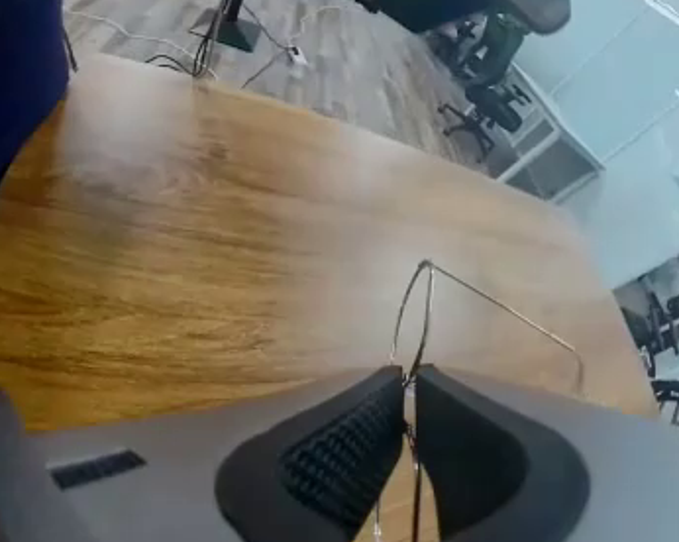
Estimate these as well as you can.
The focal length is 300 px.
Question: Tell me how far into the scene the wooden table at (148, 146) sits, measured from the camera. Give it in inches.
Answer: 9.6in, roughly.

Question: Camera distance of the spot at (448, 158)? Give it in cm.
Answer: It's roughly 210.5cm from the lens.

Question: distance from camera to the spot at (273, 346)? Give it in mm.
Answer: 223mm.

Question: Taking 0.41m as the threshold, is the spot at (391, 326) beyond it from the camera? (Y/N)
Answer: N.

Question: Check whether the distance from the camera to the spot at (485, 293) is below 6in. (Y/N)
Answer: N.

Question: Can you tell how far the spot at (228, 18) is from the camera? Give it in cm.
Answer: Around 154.5cm.

